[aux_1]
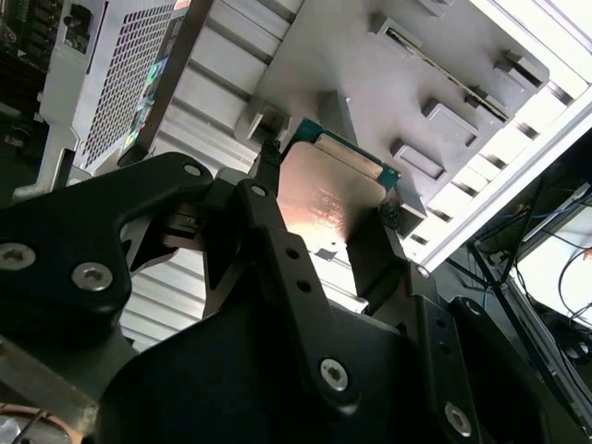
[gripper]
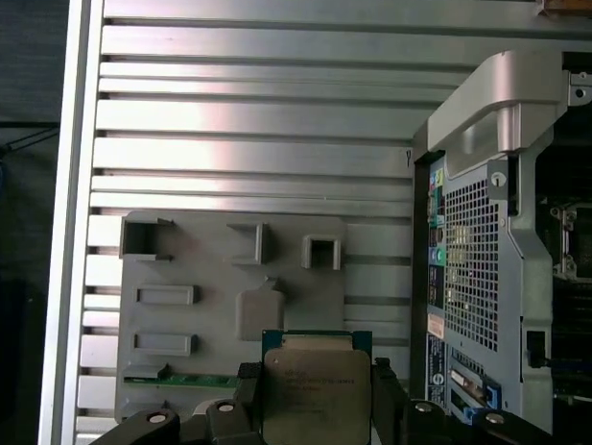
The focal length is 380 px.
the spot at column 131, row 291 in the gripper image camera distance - 36.1 centimeters
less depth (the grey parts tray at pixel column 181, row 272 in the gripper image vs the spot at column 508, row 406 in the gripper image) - the spot at column 508, row 406 in the gripper image
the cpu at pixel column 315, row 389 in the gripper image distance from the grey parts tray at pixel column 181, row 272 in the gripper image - 24.6 centimeters
